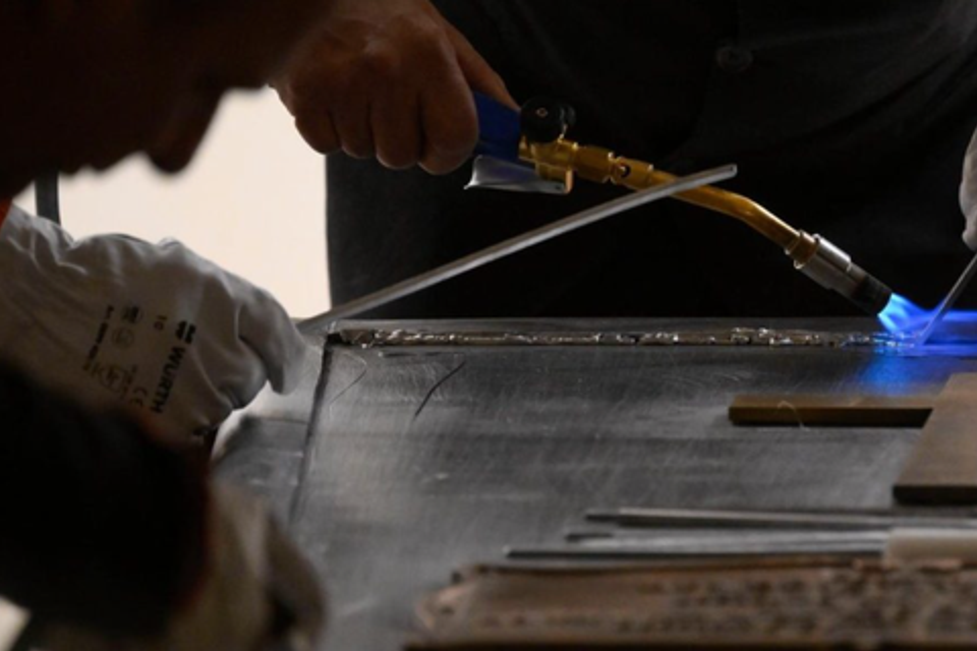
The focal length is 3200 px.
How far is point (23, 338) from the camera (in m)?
1.579
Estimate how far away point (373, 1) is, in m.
1.869
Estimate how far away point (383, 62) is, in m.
1.821
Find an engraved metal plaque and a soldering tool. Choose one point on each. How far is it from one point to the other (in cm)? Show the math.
Engraved metal plaque: at (878, 619), depth ≈ 130.5 cm
Soldering tool: at (560, 161), depth ≈ 180.7 cm
Offset across the image ≈ 28.3 cm
Depth offset = 180.7 − 130.5 = 50.2 cm
Distance = √(offset across the image² + depth offset²) = √(28.3² + 50.2²) = 57.6 cm
